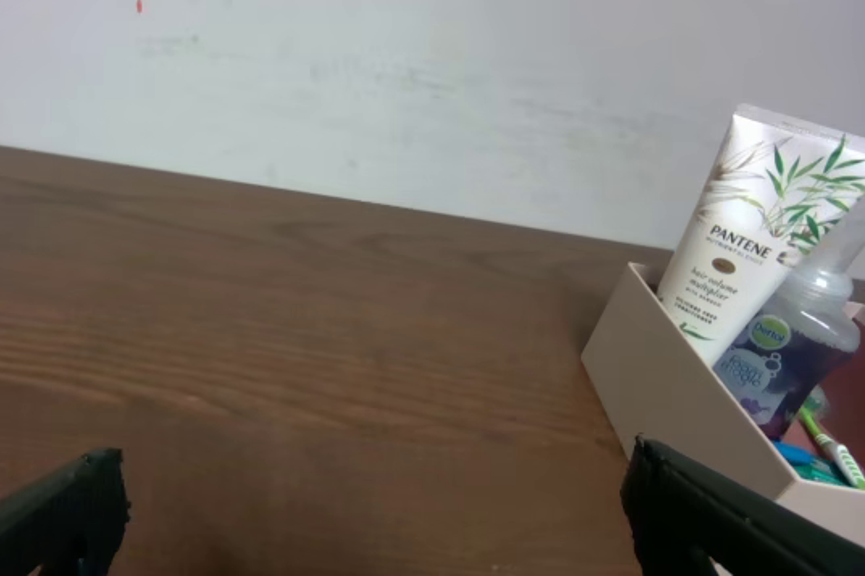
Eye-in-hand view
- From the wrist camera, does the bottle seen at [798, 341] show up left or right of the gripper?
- Hmm, right.
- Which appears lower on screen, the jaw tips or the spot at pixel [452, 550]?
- In the picture, the spot at pixel [452, 550] appears lower than the jaw tips.
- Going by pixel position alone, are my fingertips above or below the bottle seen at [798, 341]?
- In the picture, the fingertips are below the bottle seen at [798, 341].
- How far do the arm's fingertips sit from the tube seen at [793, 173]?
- About 31.3 centimeters.
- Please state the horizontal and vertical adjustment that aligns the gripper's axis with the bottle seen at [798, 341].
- Go 27.7 centimeters to the right and 10.6 centimeters down.
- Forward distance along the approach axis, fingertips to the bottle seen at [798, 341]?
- Looks like 21.3 centimeters.
